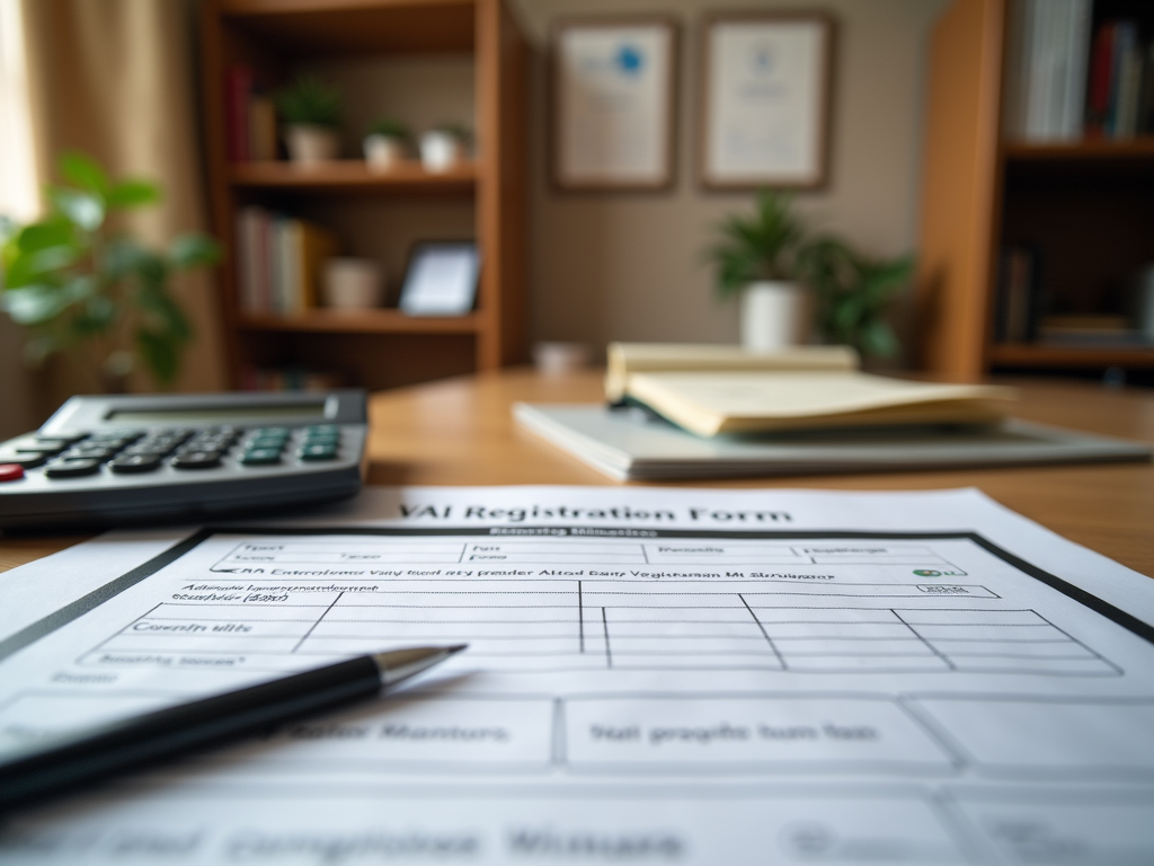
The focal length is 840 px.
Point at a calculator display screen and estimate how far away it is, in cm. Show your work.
Position in the image: (223, 415)
Edge pixels: (107, 417), (322, 411)
Size in pixels = sqrt((322 - 107)^2 + (417 - 411)^2) = 215 px
True size: about 8.5 cm
Distance = focal length * true size / size in pixels = 840 * 8.5 / 215 = 33.2 cm
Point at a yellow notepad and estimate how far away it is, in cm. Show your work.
Position in the image: (795, 392)
Edge pixels: (607, 382), (1009, 403)
Size in pixels = sqrt((1009 - 607)^2 + (403 - 382)^2) = 403 px
True size: about 17.9 cm
Distance = focal length * true size / size in pixels = 840 * 17.9 / 403 = 37.3 cm
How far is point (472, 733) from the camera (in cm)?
18.6
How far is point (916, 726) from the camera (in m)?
0.187
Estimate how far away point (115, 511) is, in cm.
25.9
